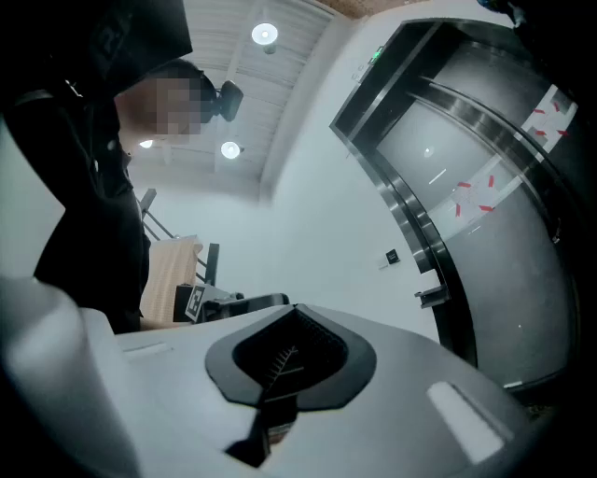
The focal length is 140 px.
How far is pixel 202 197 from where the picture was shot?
3853mm

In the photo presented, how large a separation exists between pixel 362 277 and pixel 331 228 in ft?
2.267

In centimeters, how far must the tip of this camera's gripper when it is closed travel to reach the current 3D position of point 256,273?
360.8

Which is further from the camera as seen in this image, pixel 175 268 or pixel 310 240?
pixel 310 240

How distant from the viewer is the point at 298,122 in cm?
335.8

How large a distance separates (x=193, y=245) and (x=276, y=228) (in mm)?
2620

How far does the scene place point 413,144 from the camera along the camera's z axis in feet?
3.008

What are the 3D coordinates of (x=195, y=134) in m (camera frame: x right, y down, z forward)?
(-3.439, -3.435, 3.438)

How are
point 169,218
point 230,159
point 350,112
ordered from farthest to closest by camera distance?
point 230,159 → point 169,218 → point 350,112

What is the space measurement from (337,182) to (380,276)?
1195 mm

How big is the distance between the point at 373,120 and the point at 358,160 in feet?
1.716

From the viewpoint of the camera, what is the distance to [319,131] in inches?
89.26

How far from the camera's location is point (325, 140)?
2.033m

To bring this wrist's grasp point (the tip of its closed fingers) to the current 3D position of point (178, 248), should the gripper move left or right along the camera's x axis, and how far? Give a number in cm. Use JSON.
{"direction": "left", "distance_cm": 110.3}

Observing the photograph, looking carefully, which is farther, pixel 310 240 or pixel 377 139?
pixel 310 240

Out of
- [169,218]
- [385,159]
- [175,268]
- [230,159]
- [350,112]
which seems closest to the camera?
[175,268]

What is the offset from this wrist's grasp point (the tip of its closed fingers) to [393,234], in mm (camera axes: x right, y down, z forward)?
(709, -76, 824)

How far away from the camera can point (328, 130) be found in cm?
196.0

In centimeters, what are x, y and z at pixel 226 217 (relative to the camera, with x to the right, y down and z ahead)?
(-213.0, -58.4, 385.7)

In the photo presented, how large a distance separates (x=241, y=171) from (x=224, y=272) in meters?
3.693

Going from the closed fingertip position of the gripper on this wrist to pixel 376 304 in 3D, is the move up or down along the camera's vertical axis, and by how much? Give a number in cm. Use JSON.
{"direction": "down", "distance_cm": 47.0}

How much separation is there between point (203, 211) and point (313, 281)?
3774 mm

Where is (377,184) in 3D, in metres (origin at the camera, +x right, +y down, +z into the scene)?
(0.659, -0.448, 1.049)

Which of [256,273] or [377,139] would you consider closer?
[377,139]

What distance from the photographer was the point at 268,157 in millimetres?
4251

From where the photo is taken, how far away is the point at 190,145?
12.008 ft

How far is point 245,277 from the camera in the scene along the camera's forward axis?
10.826 ft
